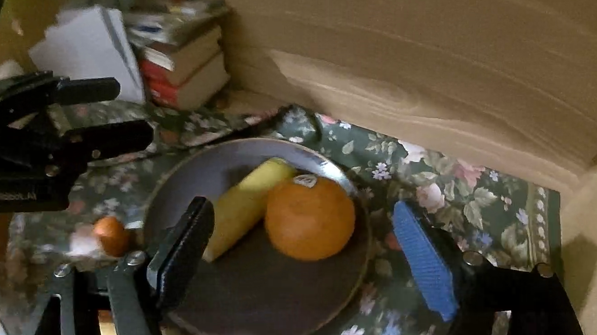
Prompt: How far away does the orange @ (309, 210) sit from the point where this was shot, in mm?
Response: 184 millimetres.

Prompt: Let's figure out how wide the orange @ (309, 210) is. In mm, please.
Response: 65 millimetres.

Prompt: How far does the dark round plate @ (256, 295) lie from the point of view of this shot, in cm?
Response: 18.4 centimetres.

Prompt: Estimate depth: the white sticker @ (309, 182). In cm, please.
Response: 19.9 centimetres.

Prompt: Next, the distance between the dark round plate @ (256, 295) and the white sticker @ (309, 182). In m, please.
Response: 0.098 metres.

